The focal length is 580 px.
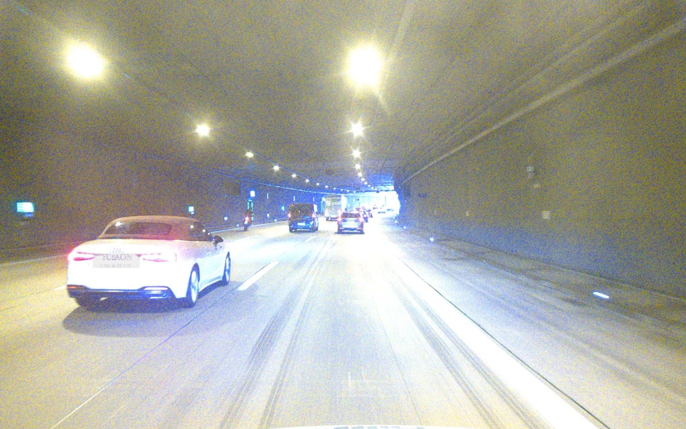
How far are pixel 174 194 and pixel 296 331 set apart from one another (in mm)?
30660

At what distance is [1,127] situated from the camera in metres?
18.4

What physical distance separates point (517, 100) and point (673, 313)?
9.41 meters

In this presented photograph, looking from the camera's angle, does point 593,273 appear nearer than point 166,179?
Yes

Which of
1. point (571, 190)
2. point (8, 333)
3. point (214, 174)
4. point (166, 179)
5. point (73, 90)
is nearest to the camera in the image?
point (8, 333)

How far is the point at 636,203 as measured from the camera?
1059cm

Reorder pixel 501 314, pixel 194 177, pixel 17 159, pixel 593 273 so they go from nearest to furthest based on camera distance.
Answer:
pixel 501 314
pixel 593 273
pixel 17 159
pixel 194 177

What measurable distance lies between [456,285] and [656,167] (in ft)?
14.5

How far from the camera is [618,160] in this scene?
36.6 feet

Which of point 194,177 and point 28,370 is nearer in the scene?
point 28,370

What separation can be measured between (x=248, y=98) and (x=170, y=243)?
1131cm

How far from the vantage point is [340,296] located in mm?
10541

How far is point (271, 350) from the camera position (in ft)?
21.1

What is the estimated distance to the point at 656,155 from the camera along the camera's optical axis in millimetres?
9909

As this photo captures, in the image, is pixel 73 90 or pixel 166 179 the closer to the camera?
pixel 73 90

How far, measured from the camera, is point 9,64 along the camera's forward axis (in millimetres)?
13961

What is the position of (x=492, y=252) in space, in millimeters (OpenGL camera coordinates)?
(5099, -1241, -19655)

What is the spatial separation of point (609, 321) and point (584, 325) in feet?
1.87

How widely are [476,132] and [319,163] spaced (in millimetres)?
24227

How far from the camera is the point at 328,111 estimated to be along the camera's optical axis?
22170 mm

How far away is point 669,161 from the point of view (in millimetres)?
9434

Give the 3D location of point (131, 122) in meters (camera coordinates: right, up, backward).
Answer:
(-8.51, 3.51, -23.35)

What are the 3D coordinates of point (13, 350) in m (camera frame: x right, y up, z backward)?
(-3.57, -1.40, -6.32)
